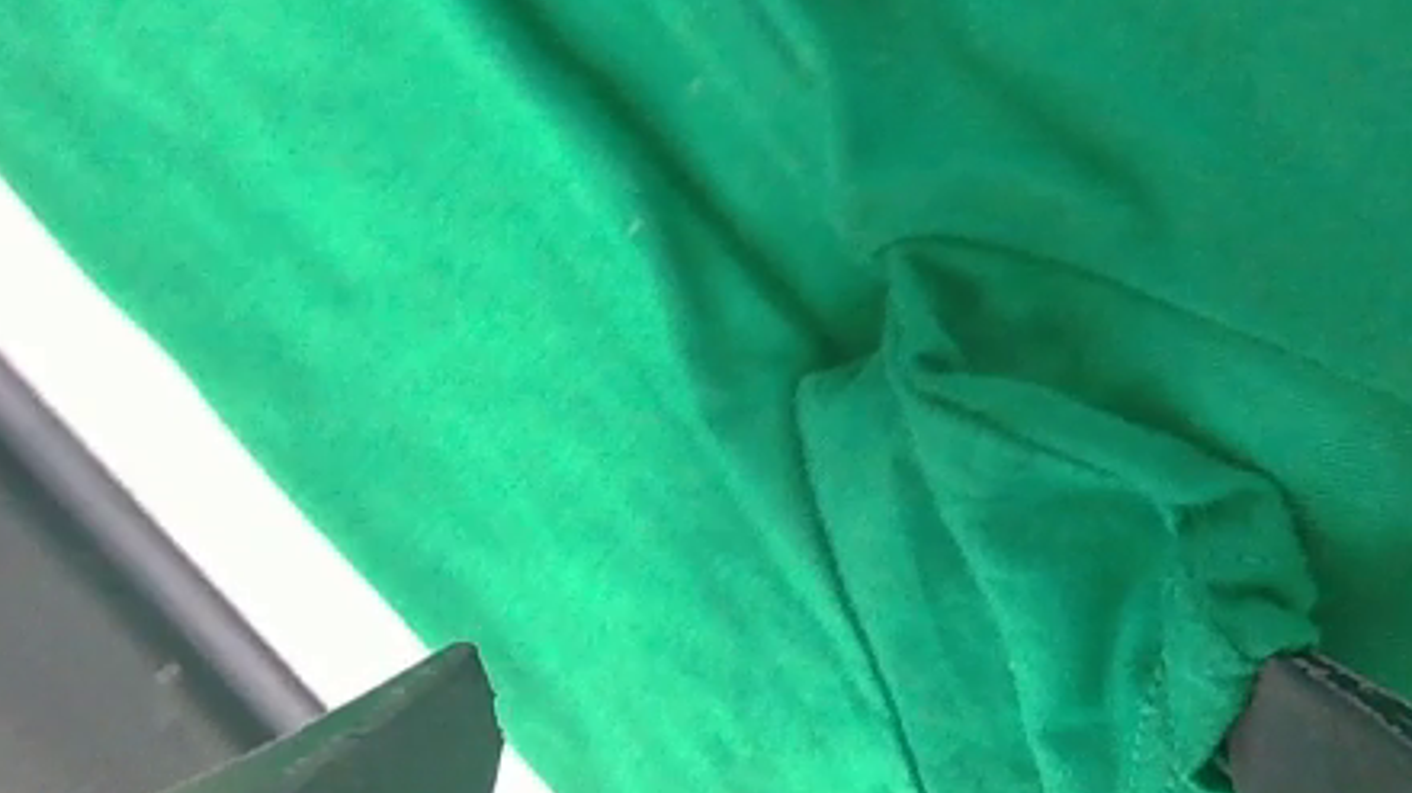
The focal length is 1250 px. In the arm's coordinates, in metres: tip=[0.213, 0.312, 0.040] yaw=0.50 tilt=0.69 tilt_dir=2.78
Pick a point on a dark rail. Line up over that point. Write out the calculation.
Dark rail: at (33, 566)
Where the gripper would land: (952, 571)
Gap right in the image ≈ -0.233 m
Gap up in the image ≈ -0.047 m
Image right, in the arm's axes = (cos(yaw), sin(yaw)) = (cos(0.50), sin(0.50)) = (0.878, 0.479)
Image up, in the arm's axes = (-sin(yaw), cos(yaw)) = (-0.479, 0.878)
Move = gap right × image right + gap up × image up = -0.233 × (0.878, 0.479) + (-0.047) × (-0.479, 0.878) = (-0.182, -0.153) m
New position = tip + move = (0.213, 0.312) + (-0.182, -0.153) = (0.031, 0.159) m
Length of the move = √((-0.182)² + (-0.153)²) = 0.238 m
Lined up already (within 0.02 m)? 0.238 ≥ 0.02, so no
